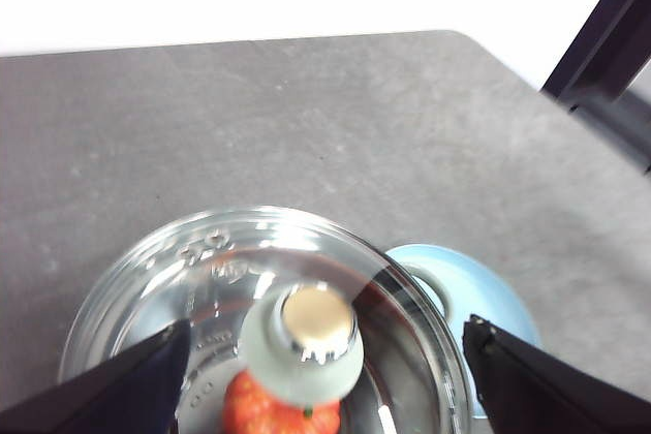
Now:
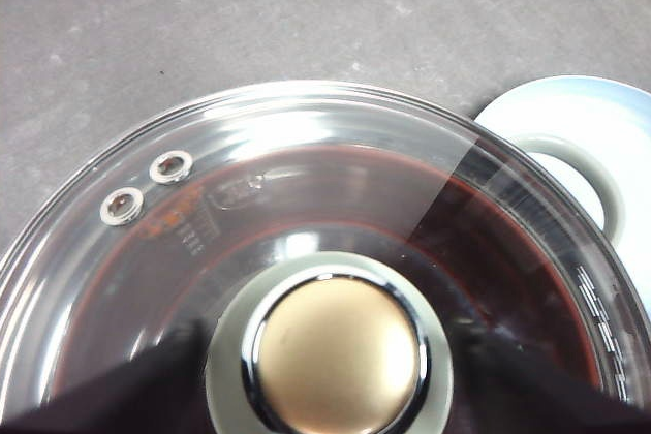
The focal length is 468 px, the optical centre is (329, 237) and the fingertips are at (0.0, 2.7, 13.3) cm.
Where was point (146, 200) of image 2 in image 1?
[201, 254]
